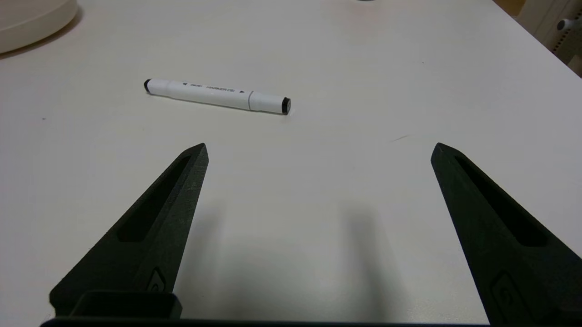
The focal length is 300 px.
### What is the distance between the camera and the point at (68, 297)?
64 mm

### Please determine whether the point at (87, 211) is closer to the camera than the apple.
not in the image

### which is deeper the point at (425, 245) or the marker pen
the marker pen

